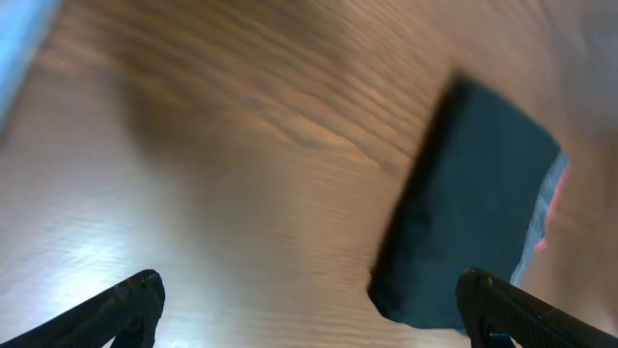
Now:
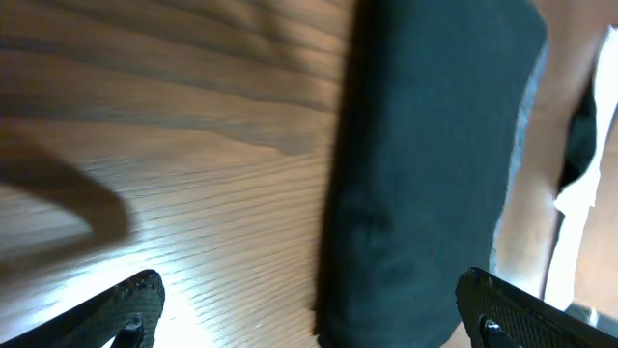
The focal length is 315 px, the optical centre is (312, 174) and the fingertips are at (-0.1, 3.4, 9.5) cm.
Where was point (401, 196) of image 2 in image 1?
[440, 210]
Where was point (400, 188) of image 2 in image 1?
[441, 207]
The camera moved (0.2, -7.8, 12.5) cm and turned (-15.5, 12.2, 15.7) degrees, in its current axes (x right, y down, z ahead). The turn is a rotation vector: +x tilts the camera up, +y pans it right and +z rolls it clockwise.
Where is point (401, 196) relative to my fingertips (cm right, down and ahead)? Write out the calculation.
In image 1: (440, 210)
Lens distortion: small
Without the rotation = (440, 210) rotated by (15.5, -12.2, -15.7) degrees = (362, 100)
Parallax in y = 100 - 196 = -96 px
Pixels from centre = 100 - 174 = -74 px
Depth = (focal length × move down - pixels from centre × move ahead) / parallax = (315 × (-7.8) - (-74) × 12.5) / (-96) = (-2457 - (-925)) / (-96) = -1532 / (-96) = 16.0 cm
Right of the camera = (x - centre x) × depth / focal length = (401 - 312) × 16.0 / 315 = 4.5 cm
Down from the camera = (y - centre y) × depth / focal length = (196 - 174) × 16.0 / 315 = 1.1 cm
From the fingertips = (right, down, depth) - fingertips = (4.5, 1.1, 16.0) - (-0.1, 3.4, 9.5) = (4.6, -2.3, 6.5) cm
Would the fingertips close on that exact spot? no
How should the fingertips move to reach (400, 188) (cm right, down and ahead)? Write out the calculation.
In image 1: (441, 207)
Lens distortion: small
Without the rotation = (441, 207) rotated by (15.5, -12.2, -15.7) degrees = (363, 96)
Parallax in y = 96 - 188 = -92 px
Pixels from centre = 96 - 174 = -78 px
Depth = (focal length × move down - pixels from centre × move ahead) / parallax = (315 × (-7.8) - (-78) × 12.5) / (-92) = (-2457 - (-975)) / (-92) = -1482 / (-92) = 16.1 cm
Right of the camera = (x - centre x) × depth / focal length = (400 - 312) × 16.1 / 315 = 4.5 cm
Down from the camera = (y - centre y) × depth / focal length = (188 - 174) × 16.1 / 315 = 0.7 cm
From the fingertips = (right, down, depth) - fingertips = (4.5, 0.7, 16.1) - (-0.1, 3.4, 9.5) = (4.6, -2.7, 6.6) cm
Would the fingertips close on that exact spot? no
